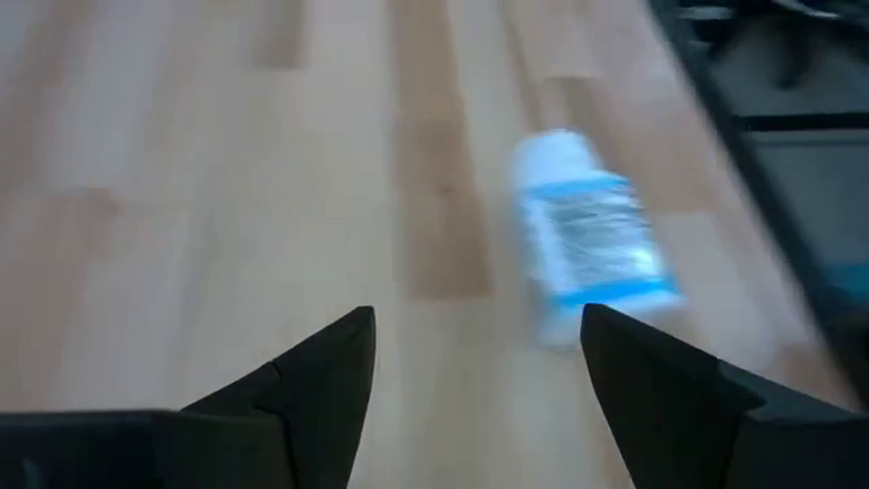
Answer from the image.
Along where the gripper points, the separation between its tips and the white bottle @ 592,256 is 53 mm.
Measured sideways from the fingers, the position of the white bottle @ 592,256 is 46 mm to the right.
